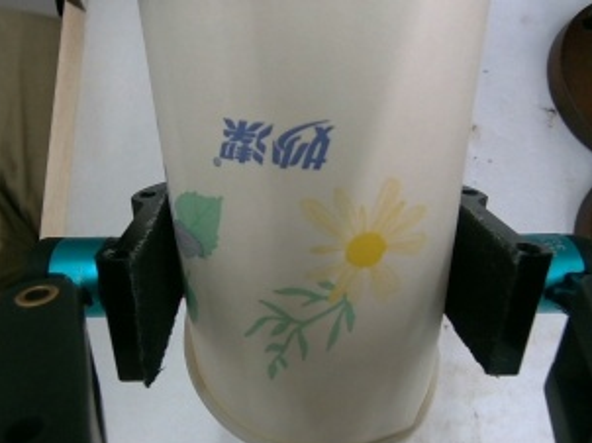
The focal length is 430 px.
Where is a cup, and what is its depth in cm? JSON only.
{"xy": [314, 91], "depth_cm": 6.2}
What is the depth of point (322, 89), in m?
0.062
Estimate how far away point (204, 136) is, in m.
0.070
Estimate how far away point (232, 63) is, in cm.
6.2
